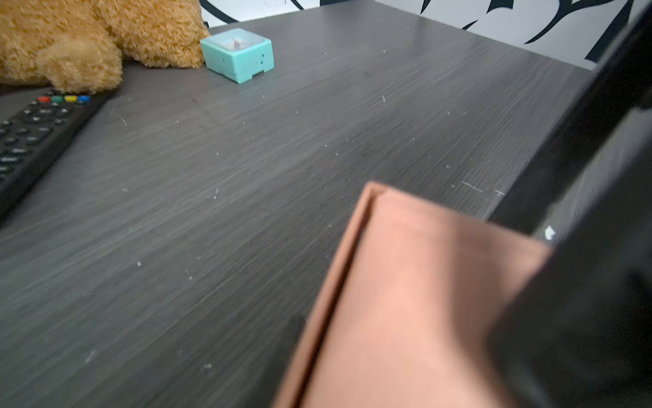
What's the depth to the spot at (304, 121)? 23.6 centimeters.
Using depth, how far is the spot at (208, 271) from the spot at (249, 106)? 16.7 centimeters.
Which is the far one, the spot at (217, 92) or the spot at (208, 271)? The spot at (217, 92).
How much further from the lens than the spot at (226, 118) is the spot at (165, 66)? 4.8 centimeters.
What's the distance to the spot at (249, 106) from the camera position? 24.7 centimeters.
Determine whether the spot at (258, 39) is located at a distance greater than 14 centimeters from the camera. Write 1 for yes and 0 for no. 1
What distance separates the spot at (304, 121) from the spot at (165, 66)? 18.9 centimeters.
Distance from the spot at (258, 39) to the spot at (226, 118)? 11.7 centimeters.
